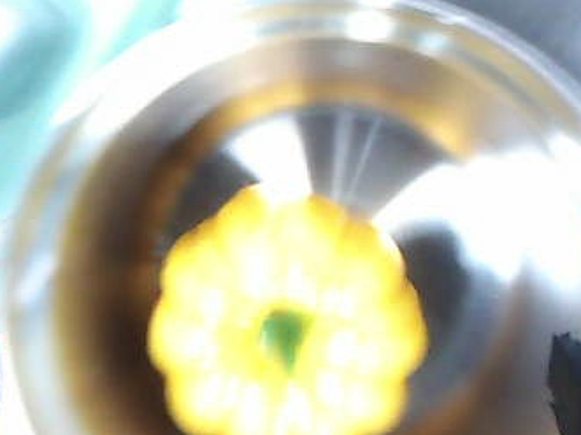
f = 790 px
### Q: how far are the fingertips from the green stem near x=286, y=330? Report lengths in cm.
Approximately 9.9 centimetres.

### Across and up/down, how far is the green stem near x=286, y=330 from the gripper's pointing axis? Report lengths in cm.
Right 0.3 centimetres, down 4.9 centimetres.

